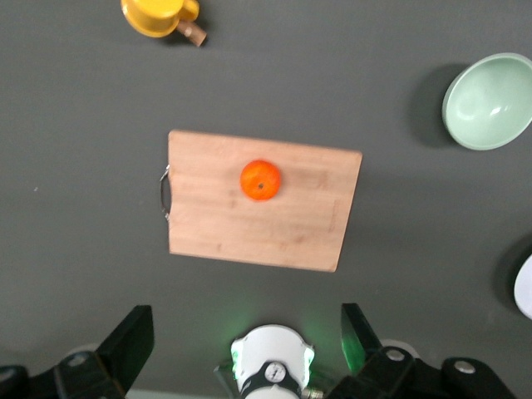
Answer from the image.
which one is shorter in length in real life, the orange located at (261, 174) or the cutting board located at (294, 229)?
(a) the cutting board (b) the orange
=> (b) the orange
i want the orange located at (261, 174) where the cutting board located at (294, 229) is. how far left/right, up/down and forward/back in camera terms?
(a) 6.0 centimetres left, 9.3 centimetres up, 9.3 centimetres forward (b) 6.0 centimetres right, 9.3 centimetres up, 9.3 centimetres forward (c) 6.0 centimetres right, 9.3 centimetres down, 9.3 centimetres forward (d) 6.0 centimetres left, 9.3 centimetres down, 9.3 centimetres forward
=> (c) 6.0 centimetres right, 9.3 centimetres down, 9.3 centimetres forward
